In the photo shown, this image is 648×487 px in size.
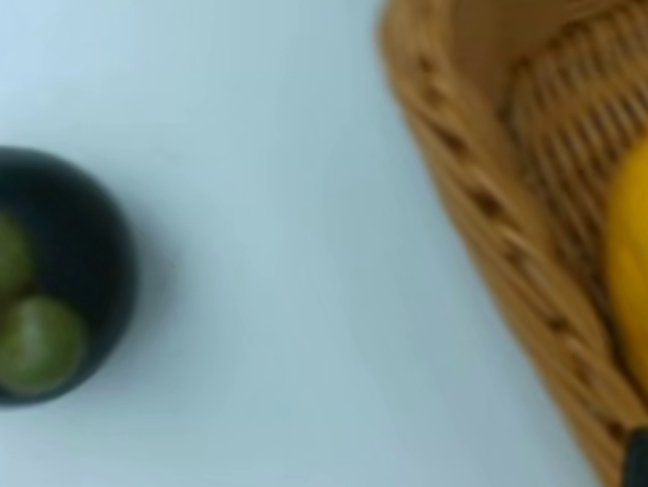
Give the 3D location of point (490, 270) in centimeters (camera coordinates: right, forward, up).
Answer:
(3.8, 21.1, -0.6)

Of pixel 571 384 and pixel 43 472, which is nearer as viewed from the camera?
pixel 571 384

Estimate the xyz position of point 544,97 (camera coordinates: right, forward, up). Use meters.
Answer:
(0.064, 0.271, 0.042)

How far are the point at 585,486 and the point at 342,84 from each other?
13.9 centimetres

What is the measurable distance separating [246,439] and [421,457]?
0.052 meters

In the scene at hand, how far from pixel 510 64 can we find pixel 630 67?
37 mm

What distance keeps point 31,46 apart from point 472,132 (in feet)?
0.424

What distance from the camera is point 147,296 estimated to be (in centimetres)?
25.9

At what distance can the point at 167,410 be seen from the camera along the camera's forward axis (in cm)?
25.8

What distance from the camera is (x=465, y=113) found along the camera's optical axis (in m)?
0.206

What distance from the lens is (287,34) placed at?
10.52 inches

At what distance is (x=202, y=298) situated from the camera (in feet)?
0.856

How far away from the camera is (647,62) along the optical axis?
276 mm

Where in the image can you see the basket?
(503, 152)

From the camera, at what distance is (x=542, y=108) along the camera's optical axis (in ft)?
0.889

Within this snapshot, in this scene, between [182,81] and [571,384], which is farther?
[182,81]

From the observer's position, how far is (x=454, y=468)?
27.2 cm
